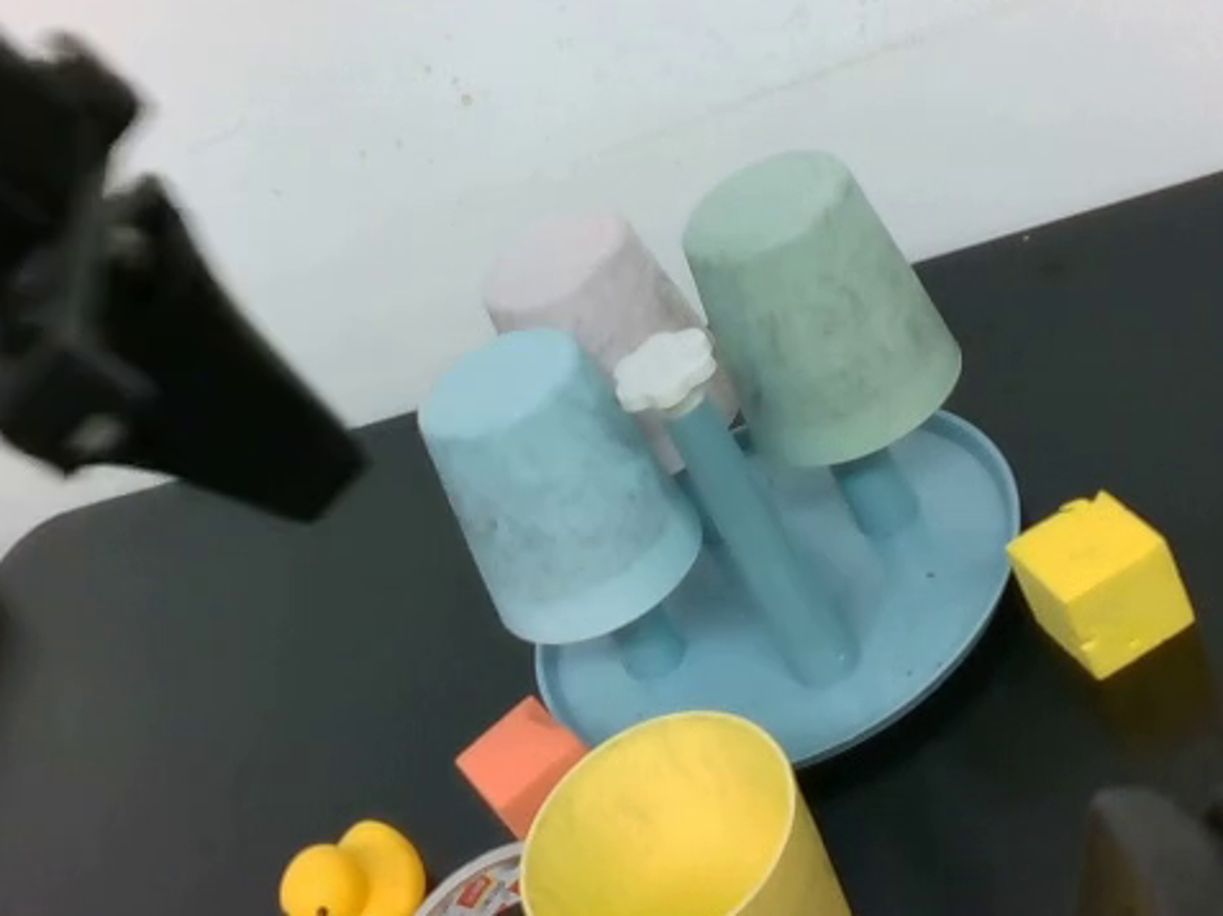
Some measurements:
Edge to edge, the white flower-shaped cap at (665, 373) spans 3 cm.
The Euclidean distance from the light blue cup at (557, 493) to the pale green cup at (821, 306) measures 10 cm.
Measured end to end, the light blue cup at (557, 493) is approximately 10 cm.
